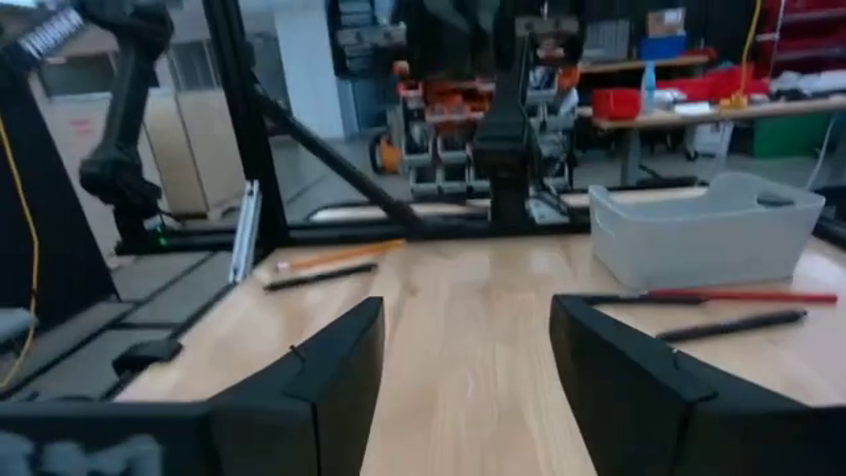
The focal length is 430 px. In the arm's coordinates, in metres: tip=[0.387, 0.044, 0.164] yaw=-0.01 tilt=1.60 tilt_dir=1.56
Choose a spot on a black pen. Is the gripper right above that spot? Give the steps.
Black pen: pixel (780, 317)
Where the gripper would land: below the image
Offset right in the image ≈ 0.283 m
Offset up in the image ≈ 0.232 m
Image right, in the arm's axes = (cos(yaw), sin(yaw)) = (cos(-0.01), sin(-0.01)) = (1.000, -0.010)
Image up, in the arm's axes = (-sin(yaw), cos(yaw)) = (0.010, 1.000)
Move = offset right * image right + offset up * image up = 0.283 * (1.000, -0.010) + 0.232 * (0.010, 1.000) = (0.285, 0.229) m
Target = tip + move = (0.387, 0.044) + (0.285, 0.229) = (0.672, 0.273) m
Length of the move = sqrt(0.285^2 + 0.229^2) = 0.366 m
Lined up (within 0.02 m)? 0.366 >= 0.02, so no
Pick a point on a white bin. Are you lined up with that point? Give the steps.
White bin: pixel (715, 238)
Where the gripper would land: below the image
Offset right in the image ≈ 0.261 m
Offset up in the image ≈ 0.296 m
Image right, in the arm's axes = (cos(yaw), sin(yaw)) = (cos(-0.01), sin(-0.01)) = (1.000, -0.010)
Image up, in the arm's axes = (-sin(yaw), cos(yaw)) = (0.010, 1.000)
Move = offset right * image right + offset up * image up = 0.261 * (1.000, -0.010) + 0.296 * (0.010, 1.000) = (0.264, 0.293) m
Target = tip + move = (0.387, 0.044) + (0.264, 0.293) = (0.651, 0.337) m
Length of the move = sqrt(0.264^2 + 0.293^2) = 0.394 m
Lined up (within 0.02 m)? 0.394 >= 0.02, so no
